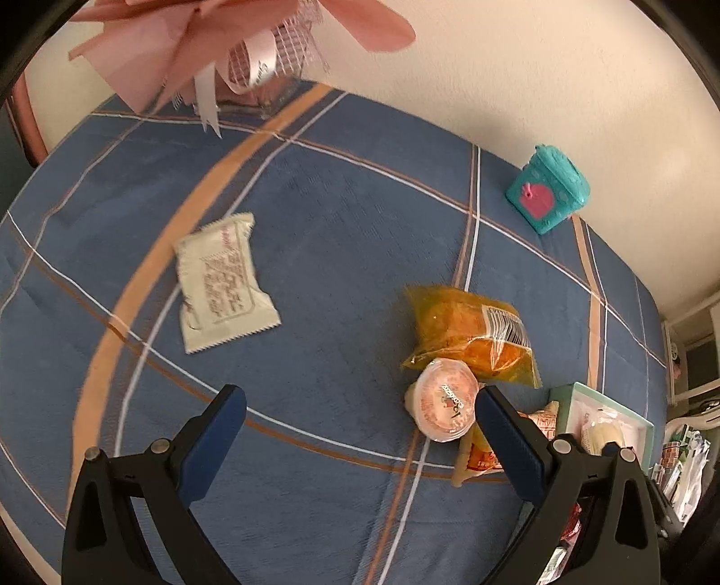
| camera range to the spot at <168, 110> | 22.3 cm |
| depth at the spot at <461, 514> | 15.0 cm |
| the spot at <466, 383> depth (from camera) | 15.1 cm |
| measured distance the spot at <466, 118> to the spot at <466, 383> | 34.2 cm |
